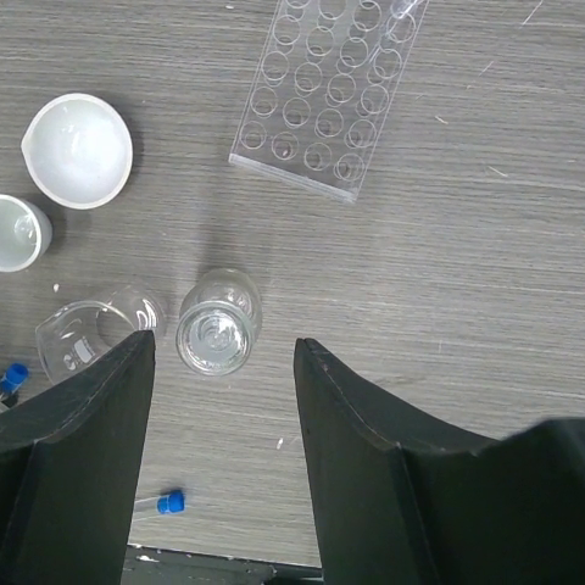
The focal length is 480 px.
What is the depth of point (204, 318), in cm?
22.6
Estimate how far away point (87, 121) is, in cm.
27.8
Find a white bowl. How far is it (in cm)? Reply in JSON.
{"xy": [76, 146], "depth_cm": 28.5}
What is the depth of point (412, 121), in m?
0.287
